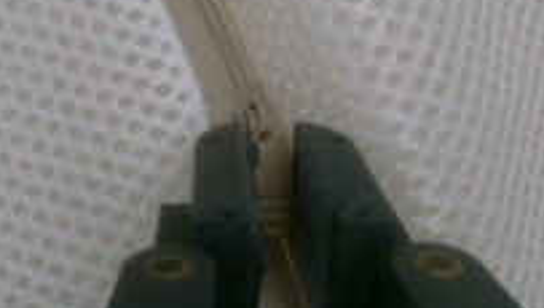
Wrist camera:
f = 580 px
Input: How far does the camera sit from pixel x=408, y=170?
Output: around 102 millimeters
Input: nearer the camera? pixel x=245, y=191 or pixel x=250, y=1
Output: pixel x=245, y=191
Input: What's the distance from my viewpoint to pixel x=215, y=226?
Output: around 71 millimeters
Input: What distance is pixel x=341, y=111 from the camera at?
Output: around 99 millimeters
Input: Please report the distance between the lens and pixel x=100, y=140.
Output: around 90 millimeters
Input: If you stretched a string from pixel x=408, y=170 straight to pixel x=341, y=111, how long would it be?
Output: around 16 millimeters
